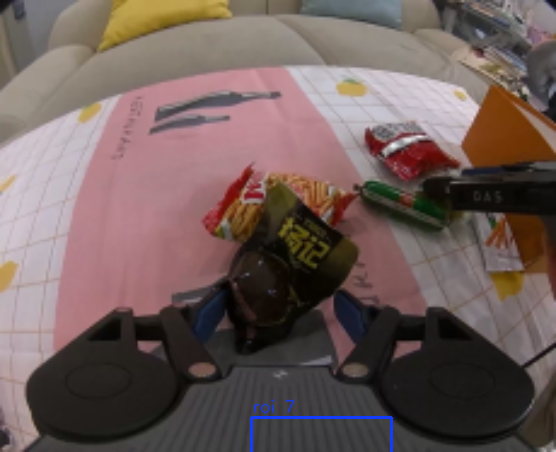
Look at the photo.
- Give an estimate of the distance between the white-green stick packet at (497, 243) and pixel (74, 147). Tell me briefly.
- About 20.2 inches.
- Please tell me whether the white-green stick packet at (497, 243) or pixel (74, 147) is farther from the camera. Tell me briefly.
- Pixel (74, 147) is further away.
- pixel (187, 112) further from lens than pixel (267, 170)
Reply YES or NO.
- YES
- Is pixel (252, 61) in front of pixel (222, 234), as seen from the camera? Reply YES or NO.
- NO
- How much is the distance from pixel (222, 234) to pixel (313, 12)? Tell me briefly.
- Just about 39.5 inches.
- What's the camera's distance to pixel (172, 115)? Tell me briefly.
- It's roughly 11.3 inches from the lens.
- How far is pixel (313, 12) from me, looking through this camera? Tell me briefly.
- It's about 27.7 inches away.
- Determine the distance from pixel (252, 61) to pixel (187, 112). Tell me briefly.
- approx 8.3 inches
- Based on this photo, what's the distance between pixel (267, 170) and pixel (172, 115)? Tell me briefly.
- I get 6.4 inches.
